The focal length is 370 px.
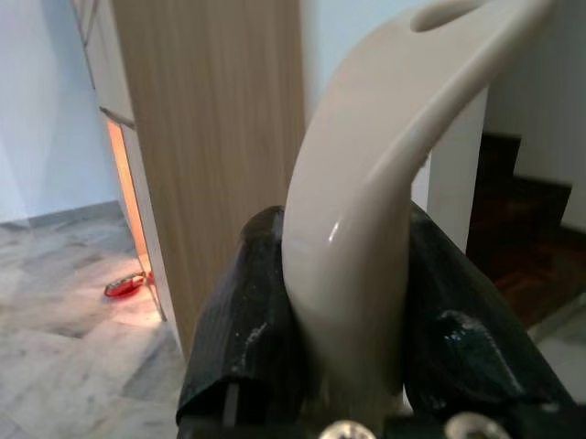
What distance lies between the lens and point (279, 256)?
0.217ft

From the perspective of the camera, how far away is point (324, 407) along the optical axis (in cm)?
6.2

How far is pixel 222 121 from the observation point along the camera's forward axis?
2.884 ft

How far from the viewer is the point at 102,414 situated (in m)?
1.027

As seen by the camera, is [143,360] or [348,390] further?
[143,360]

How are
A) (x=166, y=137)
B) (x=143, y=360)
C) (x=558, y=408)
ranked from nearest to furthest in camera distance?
(x=558, y=408) → (x=166, y=137) → (x=143, y=360)

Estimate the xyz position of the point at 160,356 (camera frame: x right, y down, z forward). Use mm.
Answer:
(-454, 483, 1243)

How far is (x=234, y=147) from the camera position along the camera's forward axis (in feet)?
2.985

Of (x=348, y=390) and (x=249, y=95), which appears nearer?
(x=348, y=390)

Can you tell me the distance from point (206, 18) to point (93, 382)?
1.113 m

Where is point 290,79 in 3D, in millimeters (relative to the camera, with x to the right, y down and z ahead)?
(-9, -339, 920)

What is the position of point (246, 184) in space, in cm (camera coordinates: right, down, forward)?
(-12.4, -7.9, 95.8)

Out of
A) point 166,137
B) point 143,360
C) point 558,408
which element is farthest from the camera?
point 143,360

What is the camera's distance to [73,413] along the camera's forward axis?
1.038 meters

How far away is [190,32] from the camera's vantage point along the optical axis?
2.669 ft

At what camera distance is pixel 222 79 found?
0.855 meters

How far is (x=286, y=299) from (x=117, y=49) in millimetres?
891

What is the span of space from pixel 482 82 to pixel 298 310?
0.051 meters

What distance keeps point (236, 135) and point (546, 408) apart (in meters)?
0.892

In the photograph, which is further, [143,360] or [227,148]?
[143,360]

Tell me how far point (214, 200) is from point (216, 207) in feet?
0.061

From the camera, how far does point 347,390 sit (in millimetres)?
62

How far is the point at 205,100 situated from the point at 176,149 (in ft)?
0.438
